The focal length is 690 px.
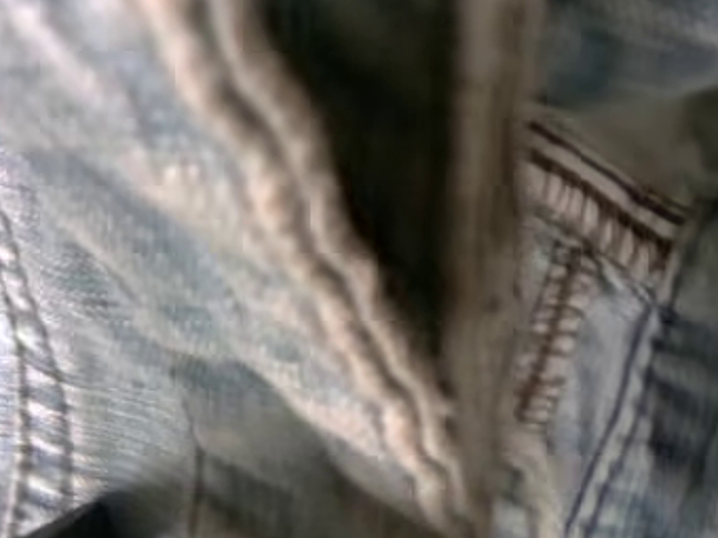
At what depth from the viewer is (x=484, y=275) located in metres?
0.083

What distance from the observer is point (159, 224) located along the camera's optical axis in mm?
88

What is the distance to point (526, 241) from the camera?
8.2cm

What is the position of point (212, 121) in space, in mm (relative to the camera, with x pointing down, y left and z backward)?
(-17, 16, -81)

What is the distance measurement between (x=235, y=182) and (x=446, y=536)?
2.10 inches

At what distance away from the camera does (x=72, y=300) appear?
0.095 meters

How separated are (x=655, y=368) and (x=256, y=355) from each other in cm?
5.1

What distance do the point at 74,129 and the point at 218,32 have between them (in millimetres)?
22

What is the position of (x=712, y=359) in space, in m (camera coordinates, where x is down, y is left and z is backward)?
(0.012, -0.045, -0.082)

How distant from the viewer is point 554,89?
0.078 meters

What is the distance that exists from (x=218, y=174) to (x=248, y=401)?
30 mm

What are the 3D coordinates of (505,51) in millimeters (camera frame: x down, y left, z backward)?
(-24, -17, -76)

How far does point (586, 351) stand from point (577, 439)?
1.2cm

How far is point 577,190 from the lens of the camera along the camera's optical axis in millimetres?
80

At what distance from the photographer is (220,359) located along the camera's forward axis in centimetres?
9.1

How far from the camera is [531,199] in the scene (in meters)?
0.081

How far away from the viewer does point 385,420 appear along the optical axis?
0.282 feet
